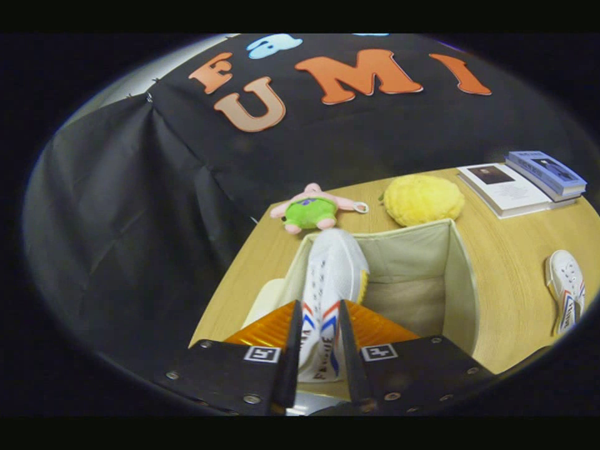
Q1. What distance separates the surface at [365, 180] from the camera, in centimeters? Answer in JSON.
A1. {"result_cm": 79.4}

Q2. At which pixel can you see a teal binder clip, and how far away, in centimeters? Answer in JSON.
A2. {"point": null, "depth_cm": null}

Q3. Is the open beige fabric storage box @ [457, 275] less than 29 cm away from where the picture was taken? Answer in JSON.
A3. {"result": true}

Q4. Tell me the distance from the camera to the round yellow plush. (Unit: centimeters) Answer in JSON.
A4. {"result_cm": 33.4}

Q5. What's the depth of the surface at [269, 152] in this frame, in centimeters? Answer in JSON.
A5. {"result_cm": 83.8}

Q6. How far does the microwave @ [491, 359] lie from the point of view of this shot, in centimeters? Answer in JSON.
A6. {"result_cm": null}

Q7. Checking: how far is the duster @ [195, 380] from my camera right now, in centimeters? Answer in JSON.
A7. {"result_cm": null}

